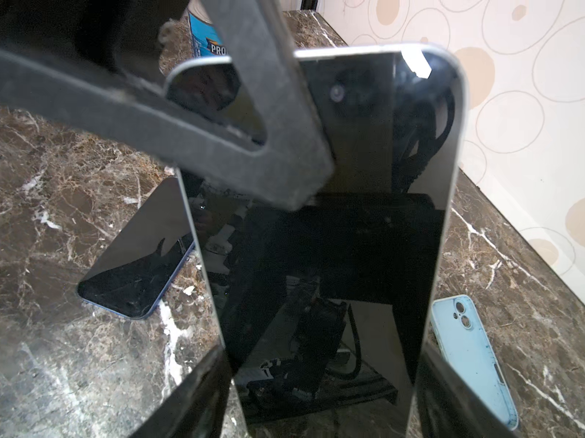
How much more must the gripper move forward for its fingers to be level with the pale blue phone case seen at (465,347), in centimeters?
15.5 centimeters forward.
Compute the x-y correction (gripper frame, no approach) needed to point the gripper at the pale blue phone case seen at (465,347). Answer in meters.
Shift 0.193 meters to the right and 0.205 meters down.
